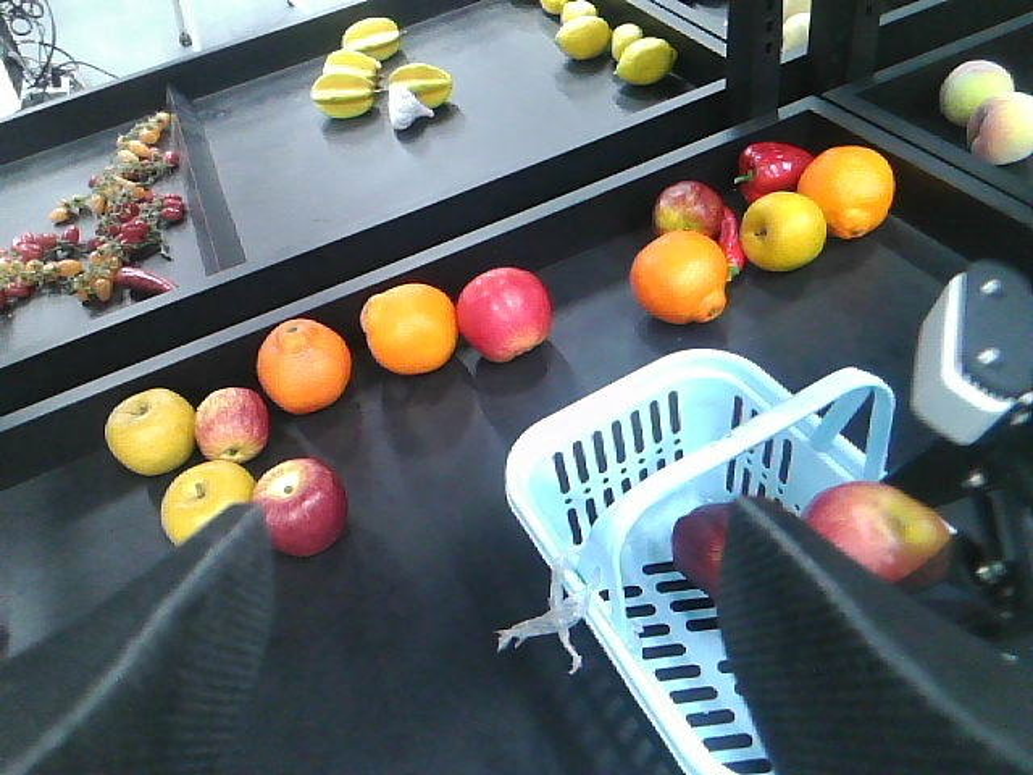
Query: Is the basket near (x=698, y=428) supposed to come closer to the camera or go farther from the camera to get to the handle?
Result: closer
Query: one word, left or right: which side of the basket near (x=698, y=428) is the bright red apple on in the picture?
Result: left
Query: So the gripper opens to 8 inches. Is the bright red apple too wide for it?
Result: No.
Query: Judging by the photo, is the bright red apple more to the left or more to the right than the handle?
Result: left
Query: For the bright red apple to reach the basket near (x=698, y=428), which vertical direction in the image does it need to move?
Result: down
Query: Quick one: is the handle farther from the lens than the bright red apple, or closer?
Result: closer
